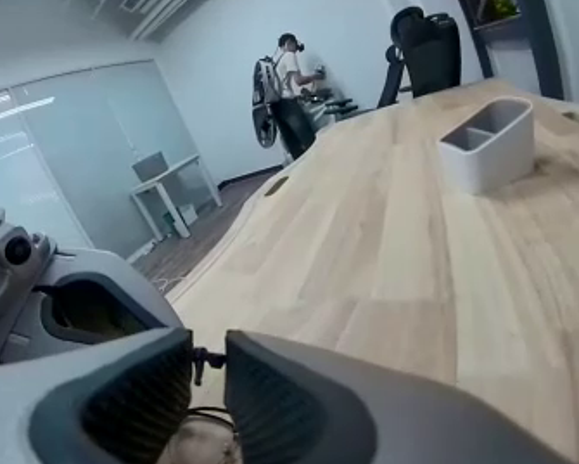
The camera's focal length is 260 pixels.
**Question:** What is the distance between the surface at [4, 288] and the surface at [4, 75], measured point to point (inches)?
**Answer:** 126.7 inches

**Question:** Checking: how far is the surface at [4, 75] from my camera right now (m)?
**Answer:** I'd estimate 1.257 meters.

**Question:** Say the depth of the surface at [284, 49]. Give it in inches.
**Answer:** The depth is 103.5 inches.

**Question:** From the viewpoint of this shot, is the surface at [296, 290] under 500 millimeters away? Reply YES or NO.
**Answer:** YES

